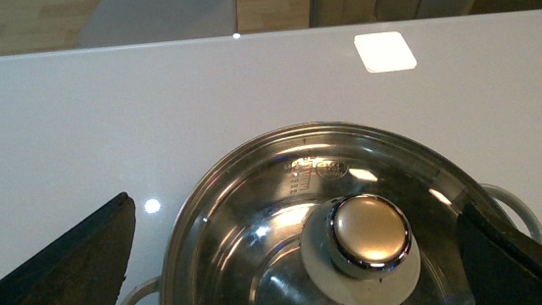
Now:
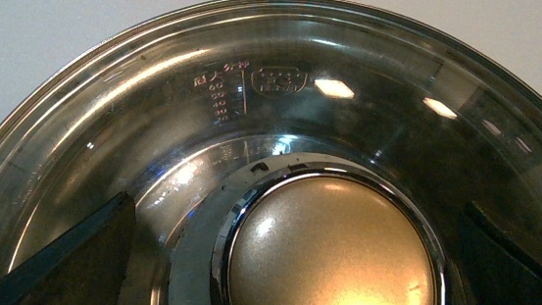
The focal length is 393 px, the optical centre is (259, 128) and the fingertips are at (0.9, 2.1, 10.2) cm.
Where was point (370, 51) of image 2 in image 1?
[385, 154]
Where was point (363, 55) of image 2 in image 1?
[380, 155]
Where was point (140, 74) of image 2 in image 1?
[260, 161]
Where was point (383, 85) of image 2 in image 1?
[391, 170]
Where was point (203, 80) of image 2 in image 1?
[289, 167]
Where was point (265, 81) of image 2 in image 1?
[323, 169]
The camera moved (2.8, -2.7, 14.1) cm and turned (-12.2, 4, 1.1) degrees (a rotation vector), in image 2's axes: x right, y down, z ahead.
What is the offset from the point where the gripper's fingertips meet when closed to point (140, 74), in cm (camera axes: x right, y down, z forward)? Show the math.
Same point in image 1: (260, 161)
Lens distortion: small
With the camera's turn undone = (260, 161) rotated by (12.2, -4, -1.1) degrees = (232, 77)
Shift in x = 232 - 140 = 92 px
Pixels from centre = 232 - 259 = -27 px
Depth = (focal length * move right - pixels from centre * move ahead) / shift = (393 * 2.8 - (-27) * 14.1) / 92 = (1100.4 - (-380.7)) / 92 = 1481.1 / 92 = 16.1 cm
Right of the camera = (x - centre x) * depth / focal length = (140 - 259) * 16.1 / 393 = -4.9 cm
Down from the camera = (y - centre y) * depth / focal length = (74 - 128) * 16.1 / 393 = -2.2 cm
Offset = (right, down, depth) - fingertips = (-4.9, -2.2, 16.1) - (0.9, 2.1, 10.2) = (-5.8, -4.3, 5.9) cm
Between the fingers? no
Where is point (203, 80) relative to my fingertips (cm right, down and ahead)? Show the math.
Same point in image 1: (289, 167)
Lens distortion: small
With the camera's turn undone = (289, 167) rotated by (12.2, -4, -1.1) degrees = (261, 83)
Shift in x = 261 - 203 = 58 px
Pixels from centre = 261 - 259 = 2 px
Depth = (focal length * move right - pixels from centre * move ahead) / shift = (393 * 2.8 - 2 * 14.1) / 58 = (1100.4 - 28.2) / 58 = 1072.2 / 58 = 18.5 cm
Right of the camera = (x - centre x) * depth / focal length = (203 - 259) * 18.5 / 393 = -2.6 cm
Down from the camera = (y - centre y) * depth / focal length = (80 - 128) * 18.5 / 393 = -2.3 cm
Offset = (right, down, depth) - fingertips = (-2.6, -2.3, 18.5) - (0.9, 2.1, 10.2) = (-3.5, -4.4, 8.3) cm
Between the fingers? no
